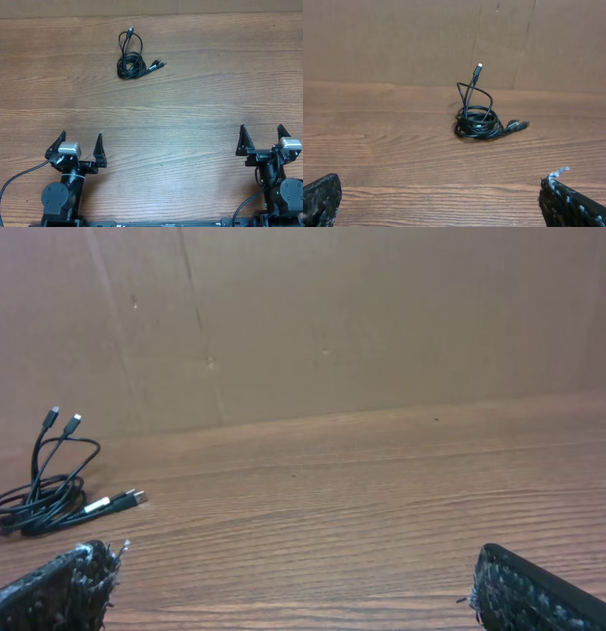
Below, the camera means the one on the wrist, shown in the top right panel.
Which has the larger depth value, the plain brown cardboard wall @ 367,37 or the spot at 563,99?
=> the spot at 563,99
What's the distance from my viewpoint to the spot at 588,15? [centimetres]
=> 59 centimetres
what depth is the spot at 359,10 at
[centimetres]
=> 49 centimetres
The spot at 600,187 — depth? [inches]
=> 13 inches
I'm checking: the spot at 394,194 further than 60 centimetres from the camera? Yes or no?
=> no
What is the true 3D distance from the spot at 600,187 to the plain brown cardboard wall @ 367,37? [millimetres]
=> 594 millimetres
